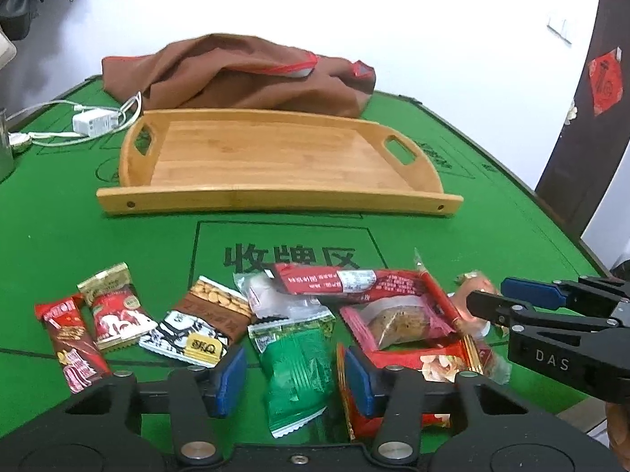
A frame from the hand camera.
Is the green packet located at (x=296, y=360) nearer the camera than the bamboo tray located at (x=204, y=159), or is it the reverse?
The green packet.
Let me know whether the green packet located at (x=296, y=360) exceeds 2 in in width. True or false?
False.
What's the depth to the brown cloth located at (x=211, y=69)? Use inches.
15.9 in.
